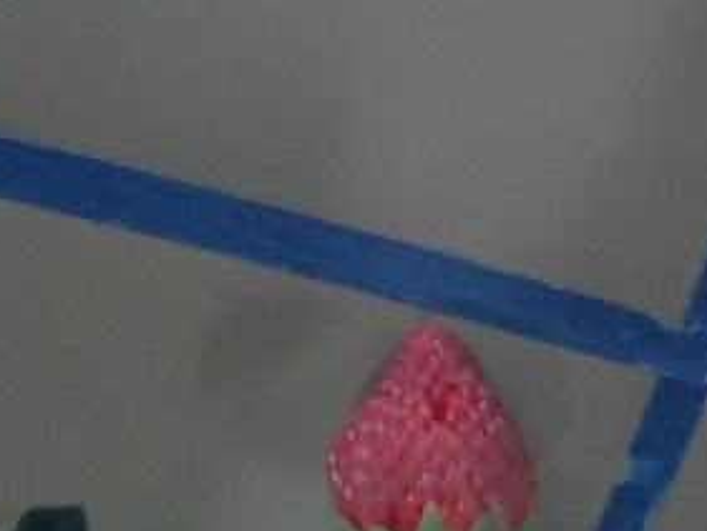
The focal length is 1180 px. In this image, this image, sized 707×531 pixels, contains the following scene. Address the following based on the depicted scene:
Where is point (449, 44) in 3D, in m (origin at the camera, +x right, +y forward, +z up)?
(0.014, 0.176, 0.033)

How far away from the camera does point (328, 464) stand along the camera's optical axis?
0.19 metres

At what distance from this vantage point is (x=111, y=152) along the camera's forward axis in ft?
0.58

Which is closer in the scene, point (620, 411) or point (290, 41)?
point (290, 41)

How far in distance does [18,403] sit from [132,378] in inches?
0.73

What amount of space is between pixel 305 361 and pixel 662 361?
0.193 ft

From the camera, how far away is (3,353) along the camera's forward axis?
186 millimetres

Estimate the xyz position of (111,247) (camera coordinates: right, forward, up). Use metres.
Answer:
(-0.037, 0.182, 0.003)

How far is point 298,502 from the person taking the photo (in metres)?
0.20

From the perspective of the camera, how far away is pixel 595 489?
202 mm

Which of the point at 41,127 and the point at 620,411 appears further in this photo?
the point at 620,411

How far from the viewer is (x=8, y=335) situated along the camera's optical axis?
0.18 metres

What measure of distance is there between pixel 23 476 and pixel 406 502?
63 millimetres

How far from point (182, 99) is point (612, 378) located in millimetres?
83

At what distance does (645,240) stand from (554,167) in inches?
0.77

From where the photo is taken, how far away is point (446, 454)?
17.9 centimetres

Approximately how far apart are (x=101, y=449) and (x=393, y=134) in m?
0.07

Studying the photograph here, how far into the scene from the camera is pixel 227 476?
195 mm

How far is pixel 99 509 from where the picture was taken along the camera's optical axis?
19.5 cm

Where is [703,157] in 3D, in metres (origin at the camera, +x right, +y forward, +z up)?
(0.055, 0.185, 0.017)
